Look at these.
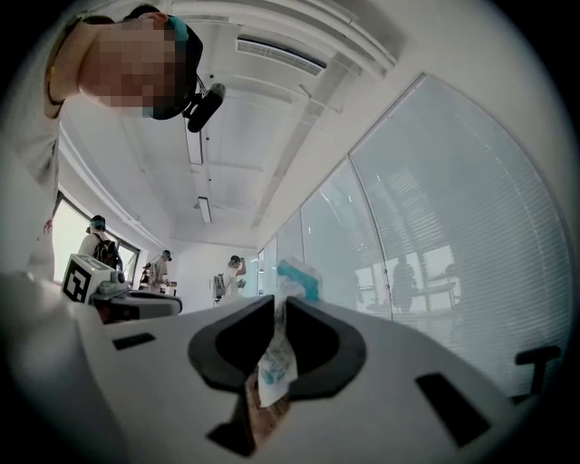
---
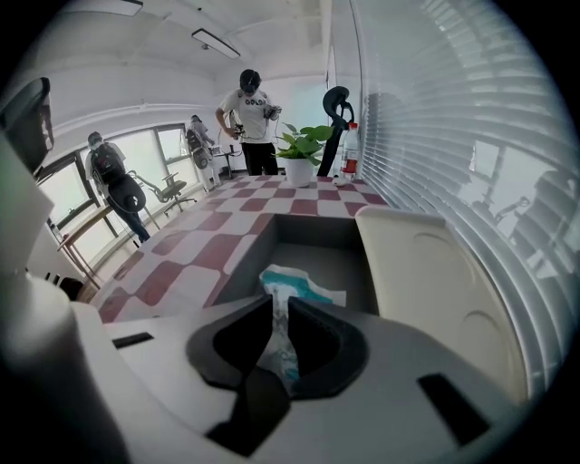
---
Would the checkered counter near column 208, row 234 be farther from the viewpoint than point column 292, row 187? No
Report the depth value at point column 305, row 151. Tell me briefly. Somewhere near 0.35m.
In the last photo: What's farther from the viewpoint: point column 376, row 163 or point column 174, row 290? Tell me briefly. Point column 376, row 163 sits farther back.
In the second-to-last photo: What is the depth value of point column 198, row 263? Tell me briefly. That's 4.13m.
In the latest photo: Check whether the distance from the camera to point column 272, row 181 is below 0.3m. No
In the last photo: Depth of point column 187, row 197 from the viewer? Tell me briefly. The depth is 2.98m.
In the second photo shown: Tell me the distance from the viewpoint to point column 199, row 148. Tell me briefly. About 2.26m.
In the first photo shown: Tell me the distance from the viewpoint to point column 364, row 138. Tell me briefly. It's about 1.08m away.
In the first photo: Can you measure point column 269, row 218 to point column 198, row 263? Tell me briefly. Roughly 2.84m in a straight line.
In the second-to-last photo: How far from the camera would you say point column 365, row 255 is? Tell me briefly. Depth: 1.00m.
